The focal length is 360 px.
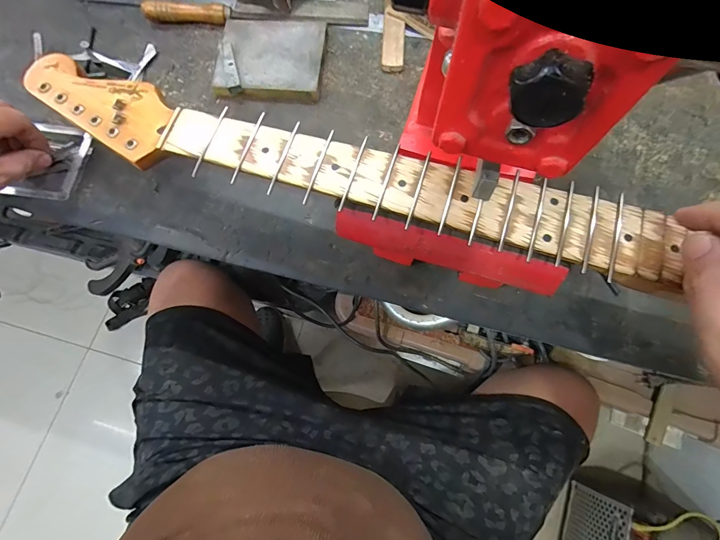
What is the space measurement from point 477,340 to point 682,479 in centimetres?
68.2

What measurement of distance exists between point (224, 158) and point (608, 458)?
125.3cm

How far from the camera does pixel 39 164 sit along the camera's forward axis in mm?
388

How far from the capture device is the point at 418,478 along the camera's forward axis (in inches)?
17.76

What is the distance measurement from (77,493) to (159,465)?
3.009 feet

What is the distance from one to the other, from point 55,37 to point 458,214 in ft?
1.710

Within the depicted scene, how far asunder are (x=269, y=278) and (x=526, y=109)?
2.127 feet

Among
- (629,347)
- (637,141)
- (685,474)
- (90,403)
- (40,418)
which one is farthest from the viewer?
(40,418)

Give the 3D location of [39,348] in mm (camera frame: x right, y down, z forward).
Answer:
(-1027, 254, 1174)

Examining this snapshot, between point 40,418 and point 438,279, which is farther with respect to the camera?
point 40,418

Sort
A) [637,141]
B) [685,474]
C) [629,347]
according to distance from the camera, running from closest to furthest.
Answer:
[629,347] → [637,141] → [685,474]

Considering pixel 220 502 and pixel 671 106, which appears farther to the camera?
pixel 671 106

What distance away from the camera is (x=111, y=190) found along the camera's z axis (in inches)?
15.37

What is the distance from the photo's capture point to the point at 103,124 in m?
0.333

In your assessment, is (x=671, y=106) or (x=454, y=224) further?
(x=671, y=106)

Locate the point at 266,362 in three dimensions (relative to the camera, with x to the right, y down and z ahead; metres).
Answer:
(-0.137, 0.137, 0.531)

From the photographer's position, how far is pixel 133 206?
38.0cm

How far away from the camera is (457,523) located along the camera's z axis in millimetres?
419

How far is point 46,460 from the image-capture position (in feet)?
3.425

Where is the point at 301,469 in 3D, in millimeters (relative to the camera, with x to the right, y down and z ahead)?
(-59, 204, 363)

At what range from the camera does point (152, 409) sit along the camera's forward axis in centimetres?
48.9

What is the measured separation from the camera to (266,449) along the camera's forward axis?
409 mm

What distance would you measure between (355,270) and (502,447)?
32.2 centimetres
